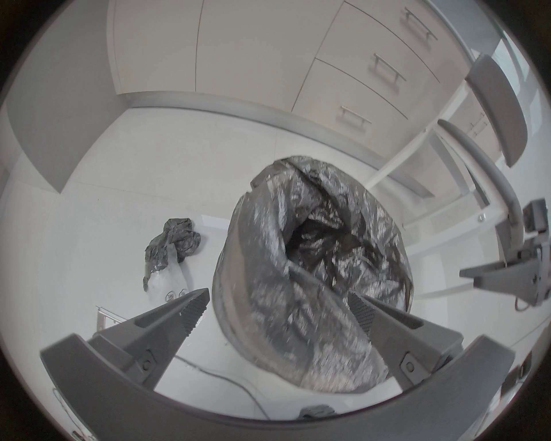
The camera is separated from the spot at <344, 258> by 19 cm.
Along the camera's viewing axis, the spot at <331, 91> is 41 cm out.
The distance from the camera to the spot at <263, 121> is 60 cm.
